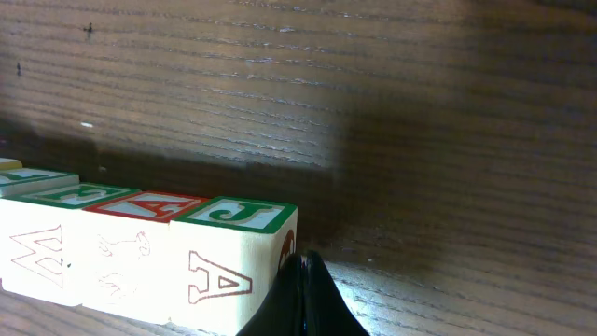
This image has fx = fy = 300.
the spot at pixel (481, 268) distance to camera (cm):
9.2
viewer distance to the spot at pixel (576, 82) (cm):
8.1
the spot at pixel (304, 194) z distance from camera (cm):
10.1
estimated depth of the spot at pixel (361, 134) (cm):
9.5
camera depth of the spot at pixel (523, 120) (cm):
8.5
